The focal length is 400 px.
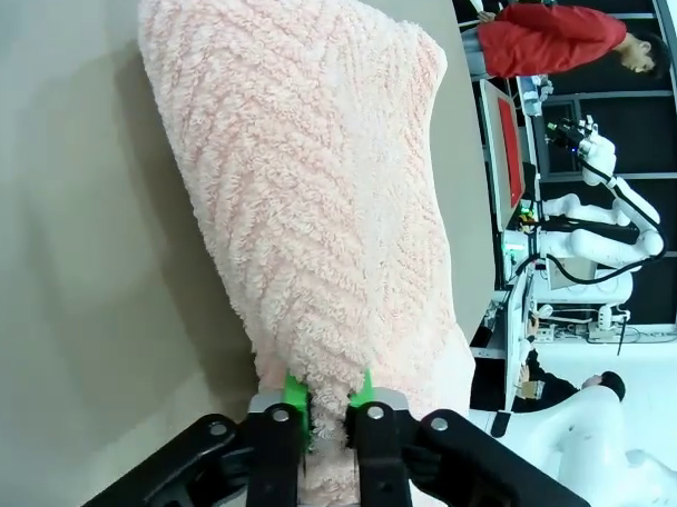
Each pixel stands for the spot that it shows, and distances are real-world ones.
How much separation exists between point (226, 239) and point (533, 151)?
3.746 meters

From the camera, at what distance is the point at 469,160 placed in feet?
1.901

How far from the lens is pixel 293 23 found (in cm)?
12.5

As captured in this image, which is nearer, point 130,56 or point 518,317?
point 130,56

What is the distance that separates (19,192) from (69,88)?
40 millimetres

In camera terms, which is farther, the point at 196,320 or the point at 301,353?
the point at 196,320

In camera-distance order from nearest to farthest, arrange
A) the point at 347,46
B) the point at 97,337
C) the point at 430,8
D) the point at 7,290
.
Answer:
the point at 7,290 < the point at 97,337 < the point at 347,46 < the point at 430,8

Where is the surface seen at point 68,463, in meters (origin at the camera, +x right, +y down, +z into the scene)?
(-0.091, 0.071, 0.101)

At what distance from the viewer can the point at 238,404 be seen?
175mm

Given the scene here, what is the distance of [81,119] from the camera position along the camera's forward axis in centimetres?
11.3

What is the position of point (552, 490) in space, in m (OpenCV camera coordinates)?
(0.052, 0.057, 0.076)

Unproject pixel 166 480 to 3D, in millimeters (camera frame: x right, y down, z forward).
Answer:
(-42, 56, 82)

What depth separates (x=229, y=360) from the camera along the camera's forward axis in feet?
0.561

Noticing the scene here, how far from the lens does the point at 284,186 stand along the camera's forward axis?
0.411 feet

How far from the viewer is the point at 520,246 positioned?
152.8 centimetres

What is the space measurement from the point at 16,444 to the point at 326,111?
152 millimetres

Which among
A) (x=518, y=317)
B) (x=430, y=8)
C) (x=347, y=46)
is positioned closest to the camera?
(x=347, y=46)

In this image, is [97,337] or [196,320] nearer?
[97,337]

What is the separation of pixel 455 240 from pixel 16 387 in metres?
0.472

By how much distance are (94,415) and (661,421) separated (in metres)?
3.996

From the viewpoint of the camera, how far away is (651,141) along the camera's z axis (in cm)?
315.5

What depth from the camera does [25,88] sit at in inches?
3.67

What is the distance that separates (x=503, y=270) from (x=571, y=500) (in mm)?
1569
